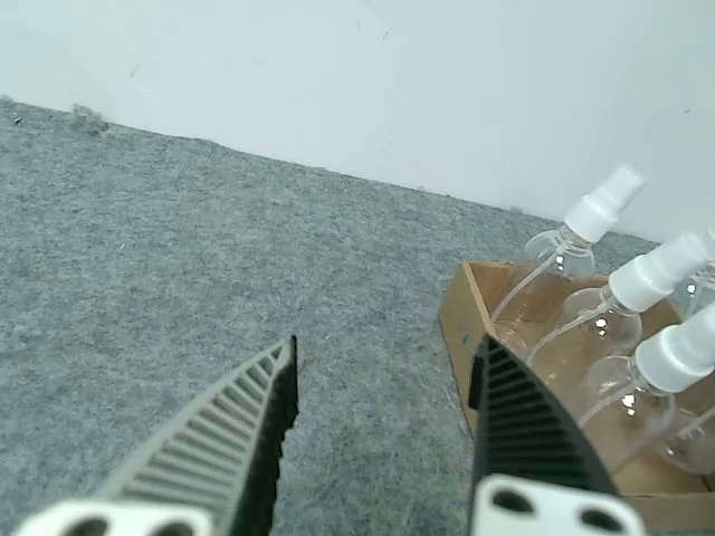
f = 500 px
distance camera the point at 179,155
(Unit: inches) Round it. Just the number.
18
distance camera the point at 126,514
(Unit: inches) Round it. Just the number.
3
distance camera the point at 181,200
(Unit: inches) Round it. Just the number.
16
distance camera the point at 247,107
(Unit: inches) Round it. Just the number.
19
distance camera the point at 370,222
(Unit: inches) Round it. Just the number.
18
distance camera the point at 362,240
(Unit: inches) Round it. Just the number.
17
